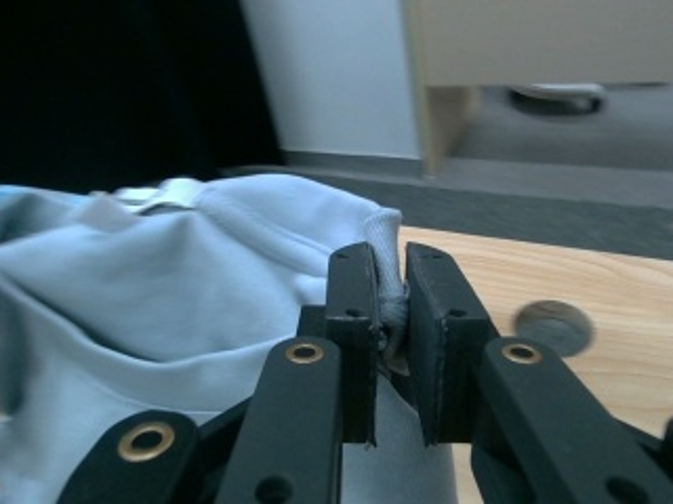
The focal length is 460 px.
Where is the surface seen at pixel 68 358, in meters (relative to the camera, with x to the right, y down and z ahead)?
(-0.081, 0.032, 0.140)

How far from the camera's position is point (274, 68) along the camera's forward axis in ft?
5.030

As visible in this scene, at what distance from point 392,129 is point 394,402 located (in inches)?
56.52

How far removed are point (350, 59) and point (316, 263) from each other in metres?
1.368

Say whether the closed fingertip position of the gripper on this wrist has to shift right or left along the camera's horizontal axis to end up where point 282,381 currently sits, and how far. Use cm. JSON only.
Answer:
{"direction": "left", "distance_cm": 1.9}

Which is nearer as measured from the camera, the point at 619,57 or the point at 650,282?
the point at 650,282

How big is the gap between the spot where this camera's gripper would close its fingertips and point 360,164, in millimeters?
1518

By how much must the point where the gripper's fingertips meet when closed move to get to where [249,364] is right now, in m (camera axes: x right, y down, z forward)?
(-0.034, 0.022, 0.005)

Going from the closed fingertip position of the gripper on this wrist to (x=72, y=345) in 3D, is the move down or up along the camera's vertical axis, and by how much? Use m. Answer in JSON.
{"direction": "down", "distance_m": 0.021}

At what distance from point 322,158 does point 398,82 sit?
0.426 meters

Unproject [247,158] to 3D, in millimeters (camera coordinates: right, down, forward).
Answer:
(-322, -339, 1666)

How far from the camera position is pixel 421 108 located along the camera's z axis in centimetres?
136.9

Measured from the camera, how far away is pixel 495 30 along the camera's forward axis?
1.147 m

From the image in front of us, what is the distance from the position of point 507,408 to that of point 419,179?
1.462 m

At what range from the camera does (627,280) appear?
307mm

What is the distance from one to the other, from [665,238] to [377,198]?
77.3 cm

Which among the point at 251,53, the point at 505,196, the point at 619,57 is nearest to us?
the point at 619,57

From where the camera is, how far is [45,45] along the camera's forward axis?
3.643 ft

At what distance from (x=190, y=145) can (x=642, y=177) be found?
4.411 ft

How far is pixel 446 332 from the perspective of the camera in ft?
0.246

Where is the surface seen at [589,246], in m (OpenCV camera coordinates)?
(0.607, -0.013, 1.075)

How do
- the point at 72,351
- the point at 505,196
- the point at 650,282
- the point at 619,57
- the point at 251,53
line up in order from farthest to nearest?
1. the point at 251,53
2. the point at 505,196
3. the point at 619,57
4. the point at 650,282
5. the point at 72,351

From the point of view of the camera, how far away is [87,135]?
1.235m

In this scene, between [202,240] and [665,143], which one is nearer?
[202,240]

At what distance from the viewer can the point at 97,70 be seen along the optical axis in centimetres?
121.9

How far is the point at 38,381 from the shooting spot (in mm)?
148

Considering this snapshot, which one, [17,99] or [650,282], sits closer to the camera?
[650,282]
